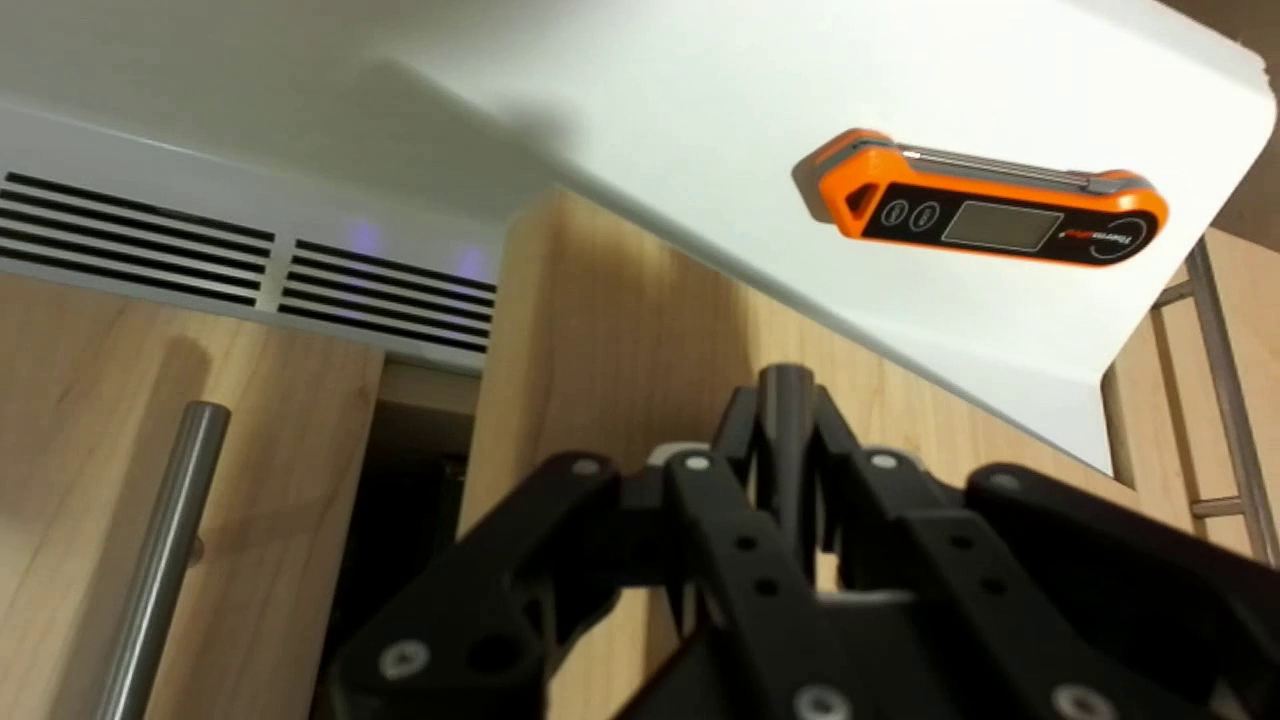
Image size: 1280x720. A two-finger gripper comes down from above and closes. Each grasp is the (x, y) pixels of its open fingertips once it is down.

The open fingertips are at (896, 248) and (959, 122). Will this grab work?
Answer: Yes

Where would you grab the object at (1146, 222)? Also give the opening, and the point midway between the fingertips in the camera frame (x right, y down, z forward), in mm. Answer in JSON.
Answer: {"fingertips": [[929, 254], [1041, 130]], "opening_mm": 67, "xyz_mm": [142, -69, 309]}

